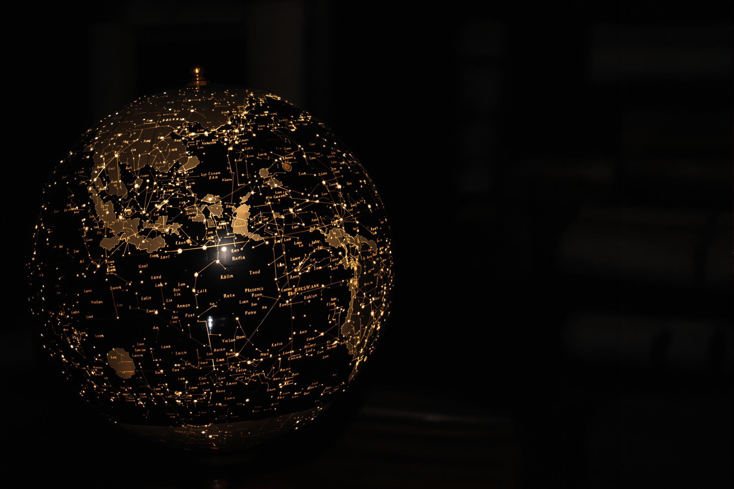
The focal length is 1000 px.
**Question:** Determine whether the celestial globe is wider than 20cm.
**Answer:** yep

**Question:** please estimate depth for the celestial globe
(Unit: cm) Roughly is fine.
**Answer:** about 80cm

